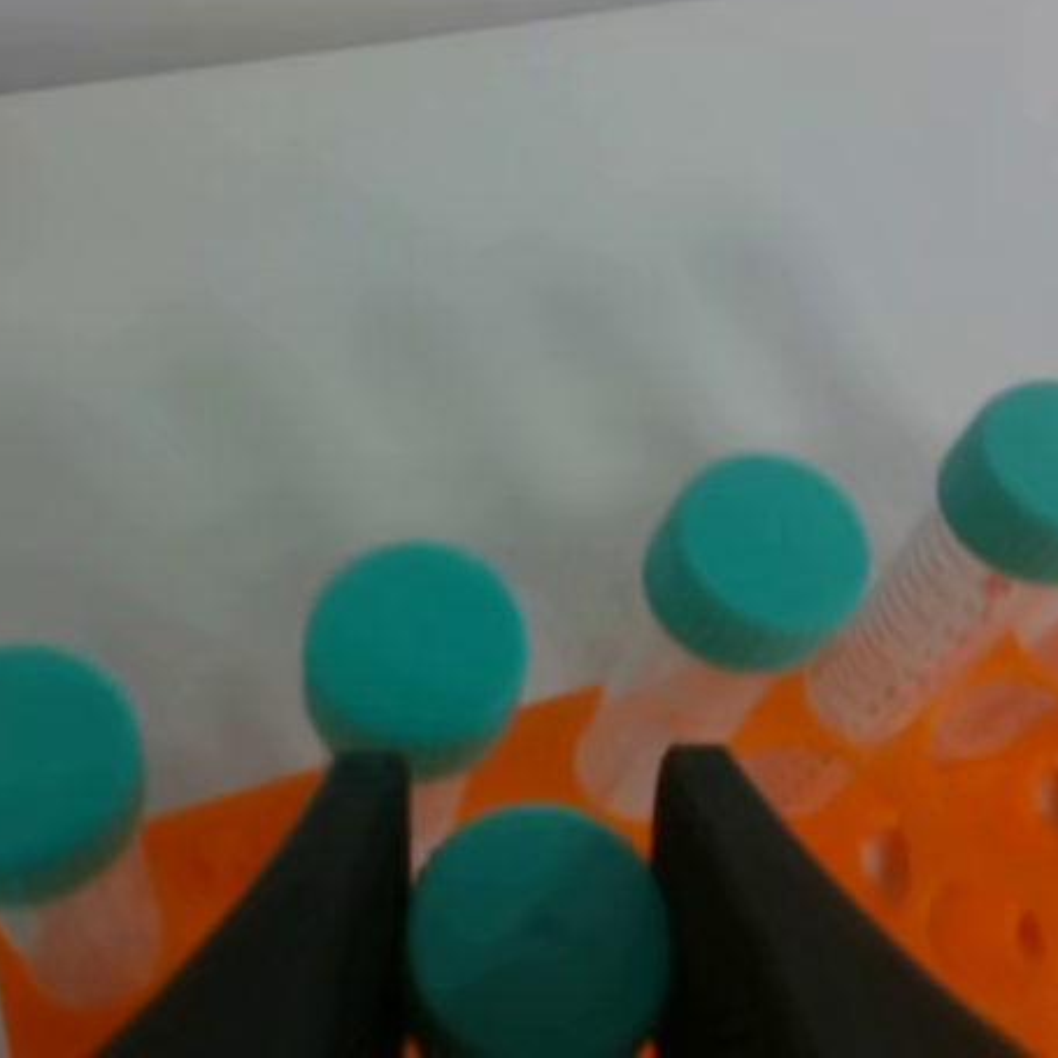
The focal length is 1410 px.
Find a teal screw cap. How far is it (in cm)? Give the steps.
Pixel: (10, 768)
Edge pixels: (12, 647), (12, 905)
Size in the image = 905 - 647 = 258 px
True size ≈ 1.8 cm
Distance = focal length * true size / size in the image = 1410 * 1.8 / 258 = 9.8 cm
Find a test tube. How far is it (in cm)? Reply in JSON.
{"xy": [754, 575], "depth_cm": 11.5}
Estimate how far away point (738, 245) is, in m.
0.265
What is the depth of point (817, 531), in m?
0.118
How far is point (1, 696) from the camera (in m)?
0.099
